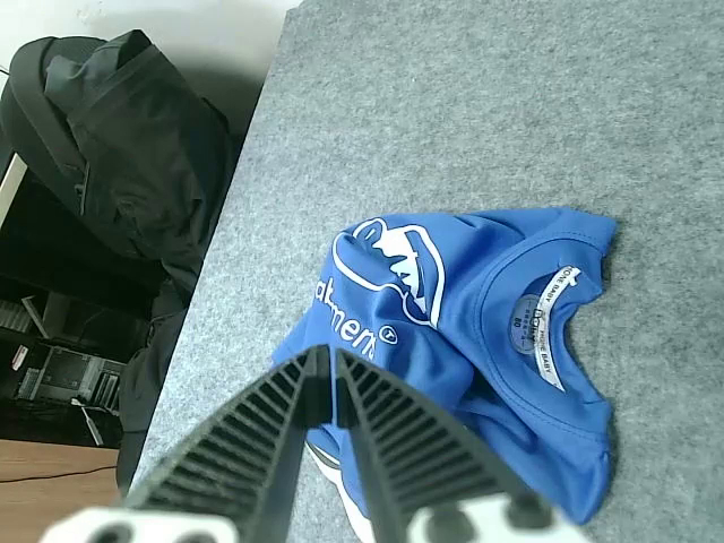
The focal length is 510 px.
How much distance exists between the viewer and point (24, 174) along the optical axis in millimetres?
872

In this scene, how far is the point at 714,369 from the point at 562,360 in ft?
0.256

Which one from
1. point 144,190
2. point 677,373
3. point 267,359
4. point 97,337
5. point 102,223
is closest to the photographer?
point 677,373

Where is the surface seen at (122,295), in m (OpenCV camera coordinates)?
(-0.495, 0.049, 1.069)

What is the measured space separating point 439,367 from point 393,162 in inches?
8.23

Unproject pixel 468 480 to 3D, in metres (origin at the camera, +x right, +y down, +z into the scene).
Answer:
(0.018, 0.035, 0.086)

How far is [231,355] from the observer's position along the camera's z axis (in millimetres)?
466

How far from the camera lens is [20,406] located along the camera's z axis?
4.248ft

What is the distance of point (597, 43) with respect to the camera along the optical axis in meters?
0.383

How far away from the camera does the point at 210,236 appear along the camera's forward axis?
0.551 meters

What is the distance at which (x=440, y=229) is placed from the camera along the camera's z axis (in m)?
0.349

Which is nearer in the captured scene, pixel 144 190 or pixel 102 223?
pixel 144 190

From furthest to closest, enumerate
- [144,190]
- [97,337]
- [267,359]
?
[97,337]
[144,190]
[267,359]

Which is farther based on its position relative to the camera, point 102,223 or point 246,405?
point 102,223

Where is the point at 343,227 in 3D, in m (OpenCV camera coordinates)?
(-0.015, -0.039, 0.449)

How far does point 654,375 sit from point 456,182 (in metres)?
0.195

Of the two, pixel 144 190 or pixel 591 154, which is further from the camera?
pixel 144 190

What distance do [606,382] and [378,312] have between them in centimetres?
14.2

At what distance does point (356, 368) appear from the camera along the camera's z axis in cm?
12.3

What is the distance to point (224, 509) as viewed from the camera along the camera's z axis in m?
0.080

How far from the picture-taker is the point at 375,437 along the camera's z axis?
0.098 m

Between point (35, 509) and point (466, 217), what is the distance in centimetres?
130.0

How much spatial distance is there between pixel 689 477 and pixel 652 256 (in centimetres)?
12.7
